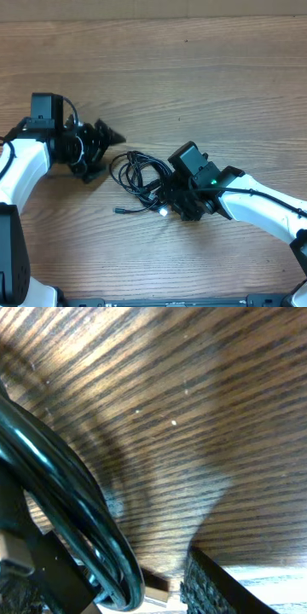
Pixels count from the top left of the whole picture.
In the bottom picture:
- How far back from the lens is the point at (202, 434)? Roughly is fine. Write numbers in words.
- Three inches.
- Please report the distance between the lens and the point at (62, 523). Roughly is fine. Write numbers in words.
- Three inches.
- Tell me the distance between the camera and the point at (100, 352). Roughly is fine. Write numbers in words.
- Three inches.
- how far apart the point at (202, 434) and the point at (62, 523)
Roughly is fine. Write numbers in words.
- Two inches.
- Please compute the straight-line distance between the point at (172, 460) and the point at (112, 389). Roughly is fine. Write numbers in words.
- One inch.
